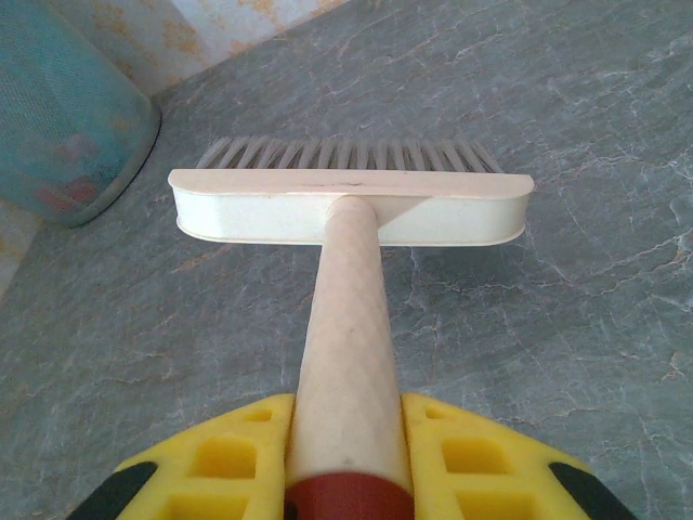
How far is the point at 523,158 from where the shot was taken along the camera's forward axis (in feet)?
0.858

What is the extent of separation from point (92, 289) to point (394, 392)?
0.472 meters

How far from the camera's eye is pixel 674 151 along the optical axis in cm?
21.8

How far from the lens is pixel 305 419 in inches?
3.12

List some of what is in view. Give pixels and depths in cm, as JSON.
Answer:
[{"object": "table", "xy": [585, 304], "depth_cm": 20.7}]

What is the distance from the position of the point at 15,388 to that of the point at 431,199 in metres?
0.503

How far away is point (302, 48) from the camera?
0.467 metres

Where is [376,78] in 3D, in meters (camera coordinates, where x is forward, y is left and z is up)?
(0.374, -0.022, 0.158)

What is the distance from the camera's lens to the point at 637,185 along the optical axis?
8.66 inches

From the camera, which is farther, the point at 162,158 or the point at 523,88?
the point at 162,158

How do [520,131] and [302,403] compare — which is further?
[520,131]

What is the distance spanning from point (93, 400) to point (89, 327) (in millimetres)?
88

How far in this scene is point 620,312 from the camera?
0.648ft

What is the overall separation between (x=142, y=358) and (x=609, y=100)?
395 millimetres

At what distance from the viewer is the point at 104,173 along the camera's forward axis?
1.657 feet

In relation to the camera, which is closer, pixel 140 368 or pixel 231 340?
pixel 231 340

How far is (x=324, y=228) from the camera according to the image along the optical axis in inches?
6.24

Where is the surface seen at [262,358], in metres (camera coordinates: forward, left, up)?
(0.294, 0.061, -0.071)
